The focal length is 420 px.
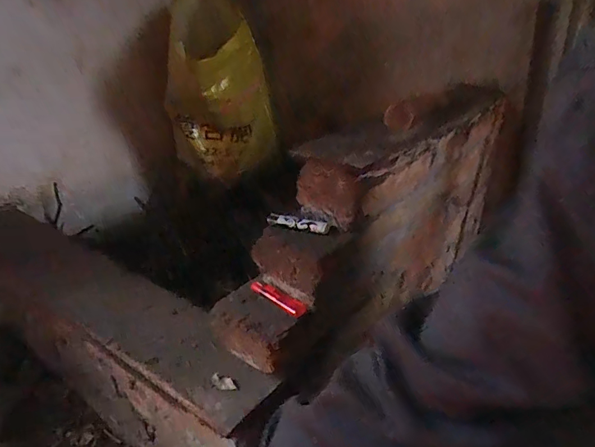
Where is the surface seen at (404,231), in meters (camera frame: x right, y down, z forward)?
(0.172, 0.013, 0.671)

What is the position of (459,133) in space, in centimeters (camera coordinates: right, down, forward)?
(29.6, -16.5, 76.7)

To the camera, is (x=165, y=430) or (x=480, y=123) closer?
(x=165, y=430)

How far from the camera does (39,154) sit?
111.7cm

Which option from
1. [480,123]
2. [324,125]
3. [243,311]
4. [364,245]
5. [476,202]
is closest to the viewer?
[243,311]

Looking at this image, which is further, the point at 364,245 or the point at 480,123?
the point at 480,123

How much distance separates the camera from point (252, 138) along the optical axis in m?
1.158

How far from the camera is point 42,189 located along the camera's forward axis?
104.0 centimetres

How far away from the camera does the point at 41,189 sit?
1.033 m

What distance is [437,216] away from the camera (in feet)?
2.605

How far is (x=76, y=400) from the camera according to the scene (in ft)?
2.879

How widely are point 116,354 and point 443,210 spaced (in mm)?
616

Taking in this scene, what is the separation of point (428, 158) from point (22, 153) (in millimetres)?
1030

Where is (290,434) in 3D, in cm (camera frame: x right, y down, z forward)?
(-0.6, 19.3, 38.2)

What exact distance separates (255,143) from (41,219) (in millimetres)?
587

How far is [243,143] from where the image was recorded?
44.73 inches

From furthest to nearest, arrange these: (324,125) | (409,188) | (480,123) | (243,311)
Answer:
(324,125) > (480,123) > (409,188) > (243,311)

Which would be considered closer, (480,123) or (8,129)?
(480,123)

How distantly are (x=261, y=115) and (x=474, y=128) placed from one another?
0.559m

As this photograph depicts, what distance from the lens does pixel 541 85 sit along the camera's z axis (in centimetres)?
94.8

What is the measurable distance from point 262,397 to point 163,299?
28.4 cm

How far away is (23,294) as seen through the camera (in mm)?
1122

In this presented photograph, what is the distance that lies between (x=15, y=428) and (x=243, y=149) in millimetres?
802
